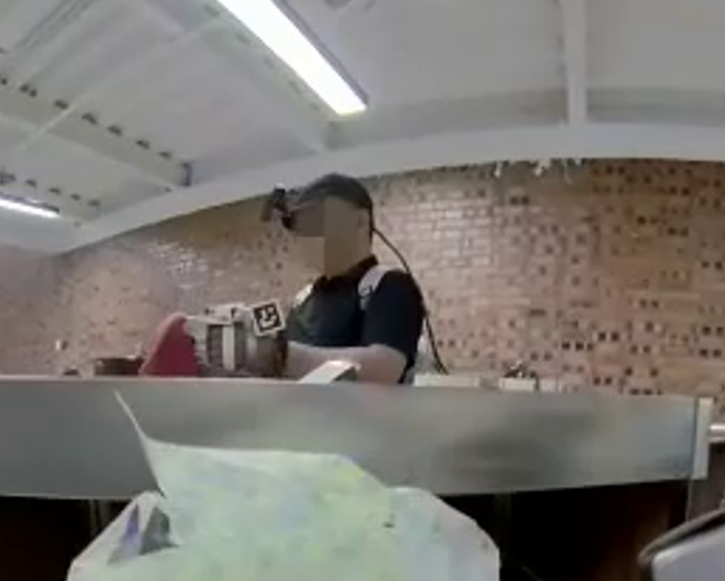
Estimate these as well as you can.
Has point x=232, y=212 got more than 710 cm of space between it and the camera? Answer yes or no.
no
